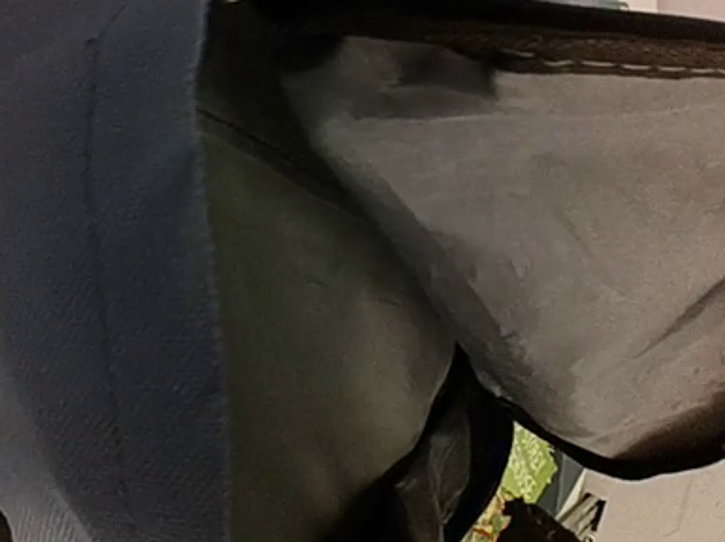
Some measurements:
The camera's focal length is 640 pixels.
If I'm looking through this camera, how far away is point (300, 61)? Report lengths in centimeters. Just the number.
10.7
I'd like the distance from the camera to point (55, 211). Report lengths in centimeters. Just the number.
9.8
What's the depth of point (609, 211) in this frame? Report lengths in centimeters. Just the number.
14.4
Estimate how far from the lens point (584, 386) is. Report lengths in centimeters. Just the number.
22.1
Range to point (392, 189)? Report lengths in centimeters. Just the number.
13.8
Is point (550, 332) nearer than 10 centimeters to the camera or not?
No.
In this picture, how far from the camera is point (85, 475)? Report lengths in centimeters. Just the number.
9.8
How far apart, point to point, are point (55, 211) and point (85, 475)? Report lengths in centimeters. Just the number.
4.5
